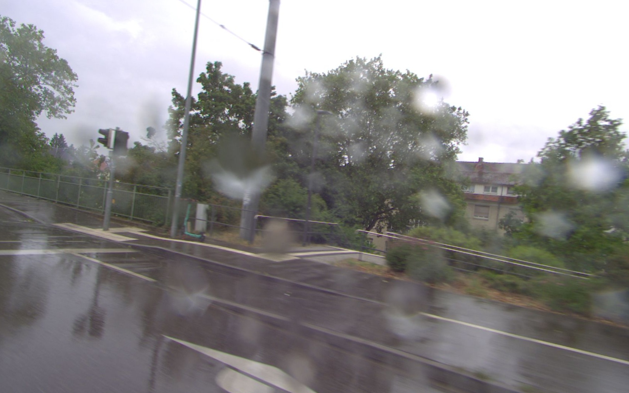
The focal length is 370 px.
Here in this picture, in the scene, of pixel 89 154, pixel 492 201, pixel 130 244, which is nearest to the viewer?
pixel 130 244

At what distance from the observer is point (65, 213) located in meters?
16.8

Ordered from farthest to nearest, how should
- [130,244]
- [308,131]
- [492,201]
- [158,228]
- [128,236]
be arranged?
[492,201], [308,131], [158,228], [128,236], [130,244]

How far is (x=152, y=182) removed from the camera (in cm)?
1628

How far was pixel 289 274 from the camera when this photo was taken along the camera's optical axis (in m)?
7.72

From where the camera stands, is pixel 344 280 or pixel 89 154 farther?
pixel 89 154

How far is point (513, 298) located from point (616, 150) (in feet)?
30.5

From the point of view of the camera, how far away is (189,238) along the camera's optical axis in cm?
1194

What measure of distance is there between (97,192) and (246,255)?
967cm

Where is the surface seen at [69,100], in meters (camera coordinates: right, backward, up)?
(-21.44, -33.36, 8.07)

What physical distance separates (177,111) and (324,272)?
55.0 ft

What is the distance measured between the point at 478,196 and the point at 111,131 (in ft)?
153

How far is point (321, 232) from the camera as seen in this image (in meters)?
15.5

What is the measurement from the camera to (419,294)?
806 centimetres

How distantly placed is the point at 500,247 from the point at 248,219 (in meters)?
8.99

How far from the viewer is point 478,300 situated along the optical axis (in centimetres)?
748

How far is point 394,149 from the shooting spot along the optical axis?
105ft

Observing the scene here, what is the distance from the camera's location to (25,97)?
2936 centimetres

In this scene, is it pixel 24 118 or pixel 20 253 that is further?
pixel 24 118

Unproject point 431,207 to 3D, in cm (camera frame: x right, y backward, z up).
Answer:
(441, -1404, -41)

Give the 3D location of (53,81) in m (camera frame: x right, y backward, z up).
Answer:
(-22.61, -33.15, 9.59)

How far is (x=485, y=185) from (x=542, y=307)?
4628 centimetres

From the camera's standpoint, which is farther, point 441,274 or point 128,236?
point 128,236
